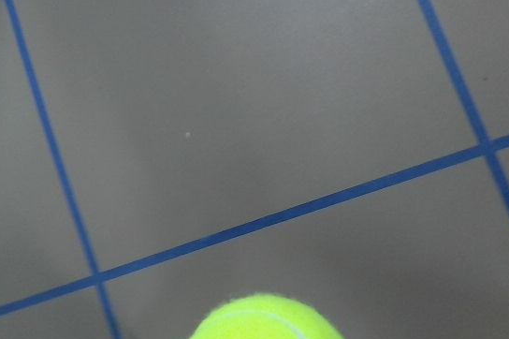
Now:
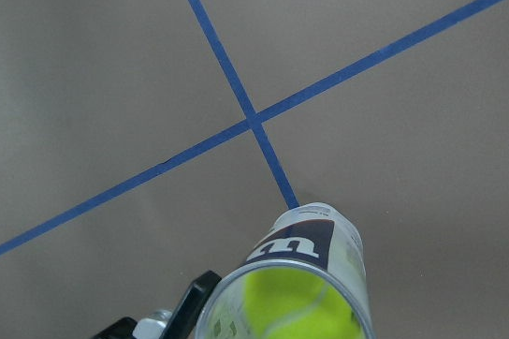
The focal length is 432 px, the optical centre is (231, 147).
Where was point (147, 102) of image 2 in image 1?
[8, 244]
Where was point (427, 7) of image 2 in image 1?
[241, 209]
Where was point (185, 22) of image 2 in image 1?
[49, 179]
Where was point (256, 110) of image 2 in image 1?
[98, 270]
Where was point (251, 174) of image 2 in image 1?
[87, 325]
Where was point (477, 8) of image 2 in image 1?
[279, 219]
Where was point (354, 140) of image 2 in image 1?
[172, 312]
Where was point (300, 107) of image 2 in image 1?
[133, 274]
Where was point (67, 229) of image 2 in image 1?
out of view
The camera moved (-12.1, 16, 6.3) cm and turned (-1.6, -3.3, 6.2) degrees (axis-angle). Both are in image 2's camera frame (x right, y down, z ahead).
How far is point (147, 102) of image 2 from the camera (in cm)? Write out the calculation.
In image 1: (8, 244)
Lens distortion: small
Corrected for the turn = (8, 244) rotated by (1.6, 3.3, -6.2) degrees = (51, 250)
Disparity in y = 250 - 102 = 148 px
Pixels from centre = 250 - 147 = 103 px
Depth = (focal length * move down - pixels from centre * move ahead) / disparity = (432 * 16 - 103 * 6.3) / 148 = (6912 - 648.9) / 148 = 6263.1 / 148 = 42.3 cm
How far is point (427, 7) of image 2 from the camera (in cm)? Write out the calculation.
In image 1: (241, 209)
Lens distortion: small
Corrected for the turn = (241, 209) rotated by (1.6, 3.3, -6.2) degrees = (272, 194)
Disparity in y = 194 - 7 = 187 px
Pixels from centre = 194 - 147 = 47 px
Depth = (focal length * move down - pixels from centre * move ahead) / disparity = (432 * 16 - 47 * 6.3) / 187 = (6912 - 296.1) / 187 = 6615.9 / 187 = 35.4 cm
